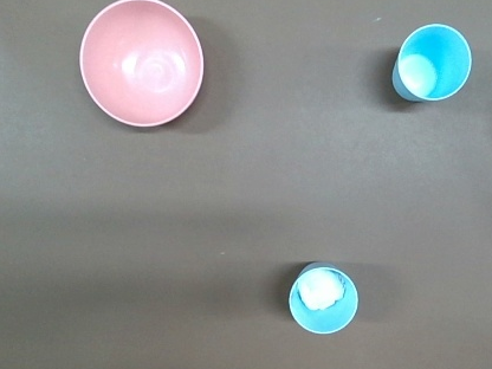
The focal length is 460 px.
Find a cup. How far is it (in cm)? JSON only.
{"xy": [434, 60], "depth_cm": 53.5}
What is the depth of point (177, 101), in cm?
53.3
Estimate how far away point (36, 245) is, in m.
0.578
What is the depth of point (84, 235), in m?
0.577
